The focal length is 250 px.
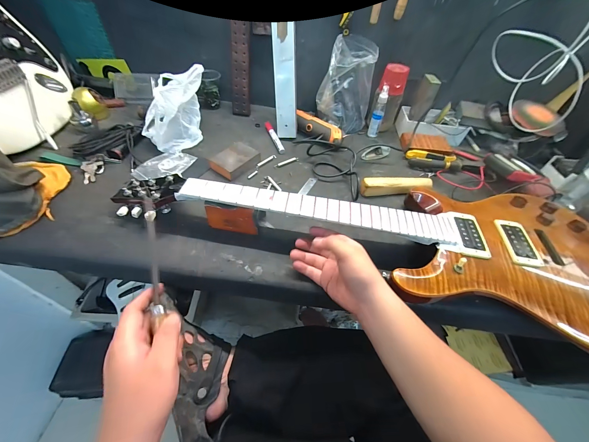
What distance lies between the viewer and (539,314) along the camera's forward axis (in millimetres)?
364

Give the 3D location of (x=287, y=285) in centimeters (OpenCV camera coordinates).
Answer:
(-1.2, 11.0, 42.4)

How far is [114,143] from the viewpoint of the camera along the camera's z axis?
1.870 feet

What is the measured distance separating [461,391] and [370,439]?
0.251 metres

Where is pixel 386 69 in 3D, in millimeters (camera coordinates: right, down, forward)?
(237, -390, 638)

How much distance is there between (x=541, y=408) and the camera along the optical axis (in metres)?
1.143

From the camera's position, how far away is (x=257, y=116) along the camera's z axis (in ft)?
2.446

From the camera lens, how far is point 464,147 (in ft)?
2.448

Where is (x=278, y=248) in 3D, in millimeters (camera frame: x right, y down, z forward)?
(-32, 54, 490)

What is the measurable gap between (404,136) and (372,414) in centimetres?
65.6

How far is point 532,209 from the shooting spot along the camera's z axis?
495 mm

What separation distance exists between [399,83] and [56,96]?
0.861m

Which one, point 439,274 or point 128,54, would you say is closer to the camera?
point 439,274

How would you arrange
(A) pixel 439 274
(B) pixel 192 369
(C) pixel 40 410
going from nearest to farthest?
(A) pixel 439 274 < (B) pixel 192 369 < (C) pixel 40 410

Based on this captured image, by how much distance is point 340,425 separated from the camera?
0.457 meters

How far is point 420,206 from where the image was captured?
502mm

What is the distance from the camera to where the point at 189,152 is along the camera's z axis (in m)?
0.594

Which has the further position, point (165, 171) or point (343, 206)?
point (165, 171)

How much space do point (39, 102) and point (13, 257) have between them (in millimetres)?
368

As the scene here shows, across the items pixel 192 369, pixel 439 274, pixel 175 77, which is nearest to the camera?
pixel 439 274

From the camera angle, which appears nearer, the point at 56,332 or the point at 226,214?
the point at 226,214

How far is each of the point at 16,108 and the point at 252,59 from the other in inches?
21.72

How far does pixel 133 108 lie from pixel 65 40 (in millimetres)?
249
